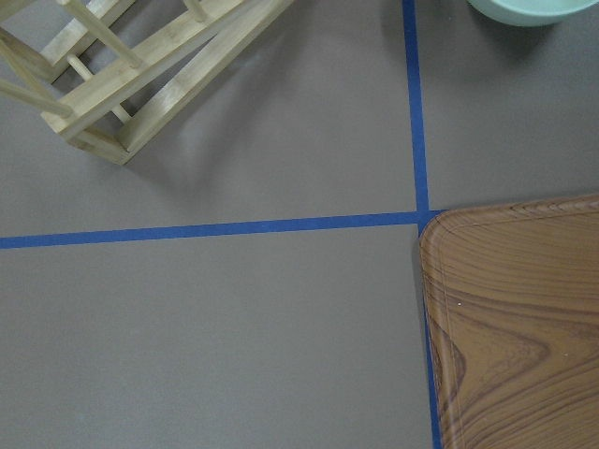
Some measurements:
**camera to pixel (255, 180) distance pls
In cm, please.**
37.2

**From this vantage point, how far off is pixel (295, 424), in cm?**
36.0

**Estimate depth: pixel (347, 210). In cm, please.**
36.4

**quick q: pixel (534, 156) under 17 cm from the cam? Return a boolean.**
False

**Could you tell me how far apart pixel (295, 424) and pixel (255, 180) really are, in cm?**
20.7

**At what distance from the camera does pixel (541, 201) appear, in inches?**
13.4

